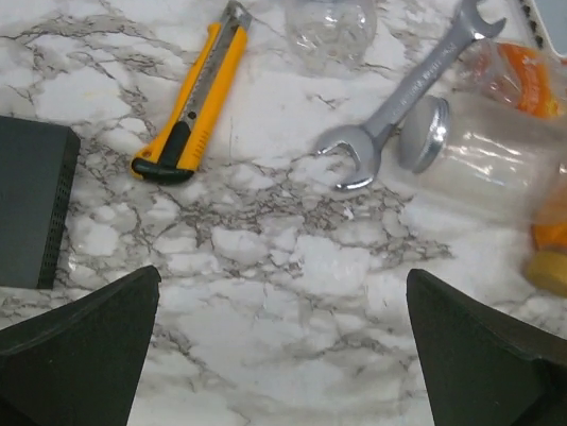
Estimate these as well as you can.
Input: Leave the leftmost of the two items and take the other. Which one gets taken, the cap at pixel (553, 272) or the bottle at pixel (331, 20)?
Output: the cap
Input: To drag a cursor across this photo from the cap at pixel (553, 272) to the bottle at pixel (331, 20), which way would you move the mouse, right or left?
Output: left
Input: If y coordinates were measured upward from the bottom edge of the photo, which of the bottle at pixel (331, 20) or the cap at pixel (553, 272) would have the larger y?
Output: the bottle
